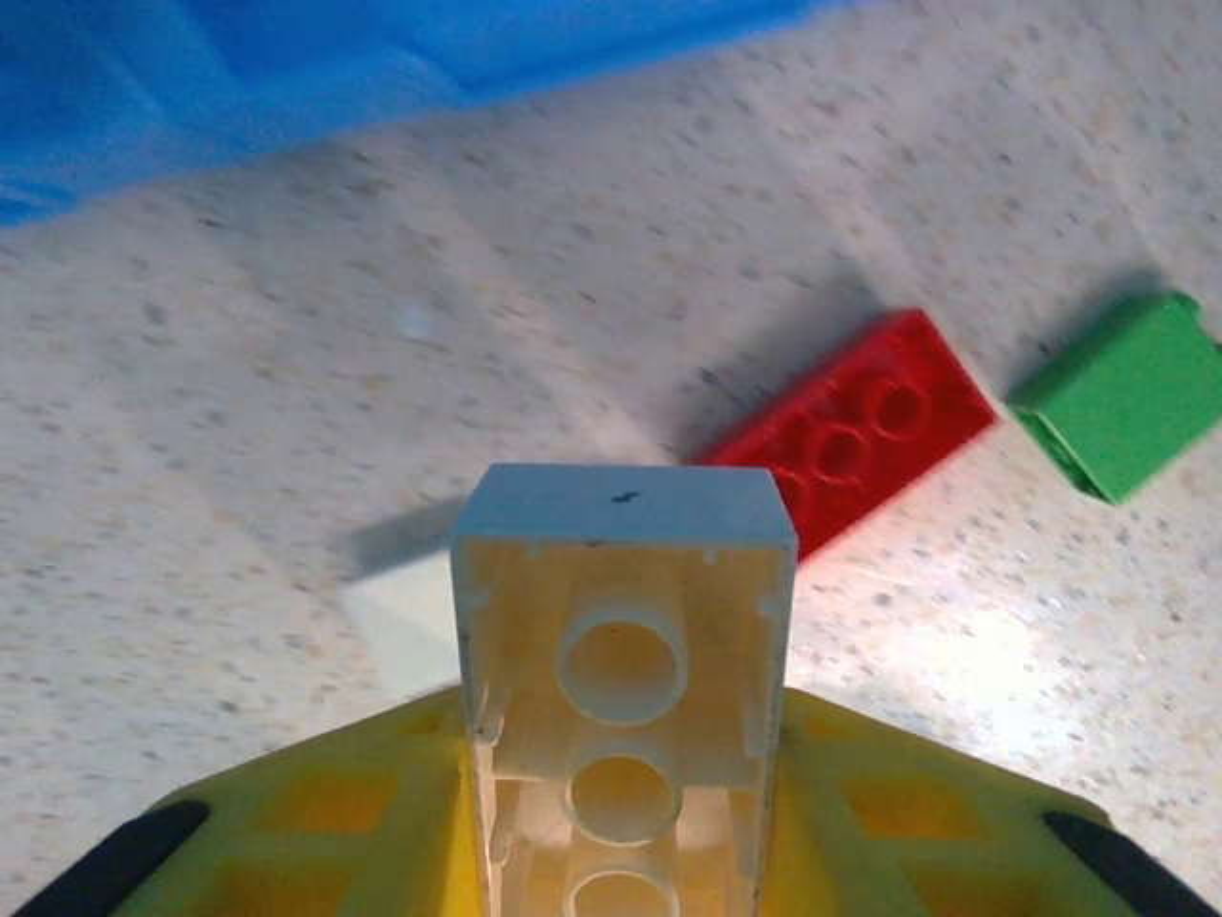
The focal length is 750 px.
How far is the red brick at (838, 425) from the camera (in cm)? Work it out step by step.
True size ≈ 3.3 cm
Edge pixels: (802, 377), (890, 496)
Size in pixels = √((890 − 802)² + (496 − 377)²) = 148 px
Distance = focal length × true size / size in pixels = 750 × 3.3 / 148 = 16.7 cm
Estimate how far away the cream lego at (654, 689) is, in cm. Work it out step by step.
True size ≈ 3.4 cm
Edge pixels: (463, 689), (781, 689)
Size in pixels = 781 − 463 = 318 px
Distance = focal length × true size / size in pixels = 750 × 3.4 / 318 = 8.0 cm
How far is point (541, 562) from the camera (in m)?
0.075
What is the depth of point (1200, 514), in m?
0.186
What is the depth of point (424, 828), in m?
0.063
